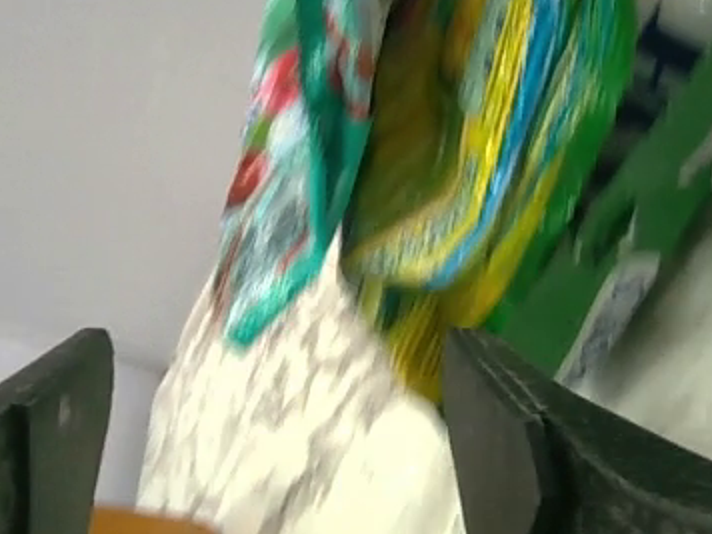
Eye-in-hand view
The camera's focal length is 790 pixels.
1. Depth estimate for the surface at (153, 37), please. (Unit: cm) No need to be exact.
Roughly 51cm from the viewpoint.
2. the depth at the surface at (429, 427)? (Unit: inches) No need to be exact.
It's roughly 12in from the lens.
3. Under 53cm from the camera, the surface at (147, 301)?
no
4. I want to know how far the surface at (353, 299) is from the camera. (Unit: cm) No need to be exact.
The depth is 21cm.
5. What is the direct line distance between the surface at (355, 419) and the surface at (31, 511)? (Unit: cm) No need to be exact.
Estimated: 26cm.
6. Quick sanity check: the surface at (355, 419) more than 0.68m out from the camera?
no
